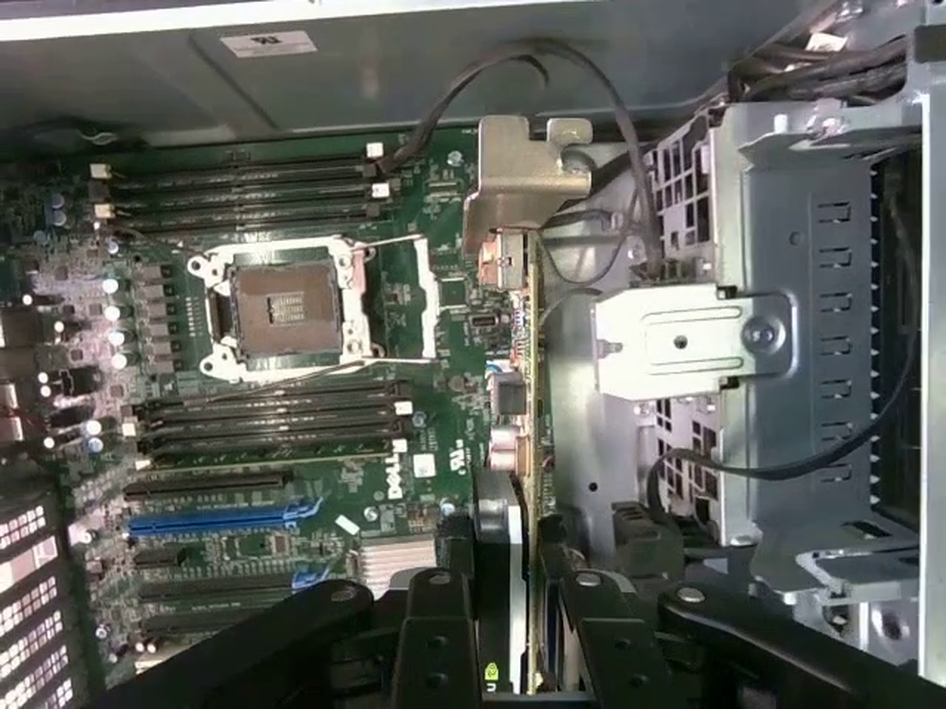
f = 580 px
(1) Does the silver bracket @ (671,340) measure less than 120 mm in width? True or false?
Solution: True.
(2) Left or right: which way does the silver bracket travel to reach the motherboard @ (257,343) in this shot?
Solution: left
